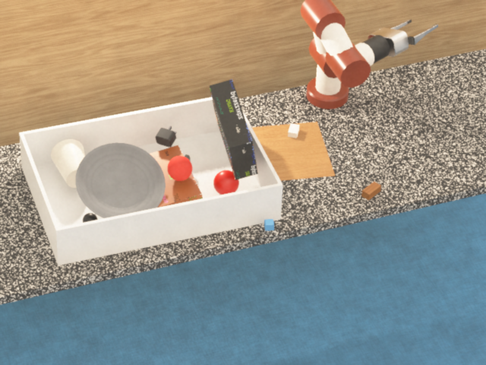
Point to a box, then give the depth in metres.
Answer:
(234,129), 4.246 metres

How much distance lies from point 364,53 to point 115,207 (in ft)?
2.694

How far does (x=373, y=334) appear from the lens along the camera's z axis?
499.4 centimetres

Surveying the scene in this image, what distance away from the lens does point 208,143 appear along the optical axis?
14.954ft

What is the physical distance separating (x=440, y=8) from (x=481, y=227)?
74.9 cm

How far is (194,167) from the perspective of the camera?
14.691ft

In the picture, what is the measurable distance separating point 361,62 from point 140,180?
27.03 inches

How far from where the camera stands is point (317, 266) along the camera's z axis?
520.9 cm

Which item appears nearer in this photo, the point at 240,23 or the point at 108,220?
the point at 108,220

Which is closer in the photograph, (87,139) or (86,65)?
(87,139)

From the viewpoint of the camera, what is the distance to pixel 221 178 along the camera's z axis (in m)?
4.353

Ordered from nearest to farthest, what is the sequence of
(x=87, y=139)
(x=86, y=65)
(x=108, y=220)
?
(x=108, y=220) < (x=87, y=139) < (x=86, y=65)

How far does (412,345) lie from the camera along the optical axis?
4.964m

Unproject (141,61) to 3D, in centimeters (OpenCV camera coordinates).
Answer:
(-29.7, -35.5, 483.0)

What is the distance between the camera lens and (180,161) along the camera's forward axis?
14.022 feet

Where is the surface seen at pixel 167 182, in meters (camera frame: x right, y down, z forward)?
(-0.198, -0.001, 4.317)

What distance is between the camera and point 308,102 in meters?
4.717

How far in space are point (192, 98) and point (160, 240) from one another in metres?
0.855

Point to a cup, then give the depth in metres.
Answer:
(67,159), 4.364 metres
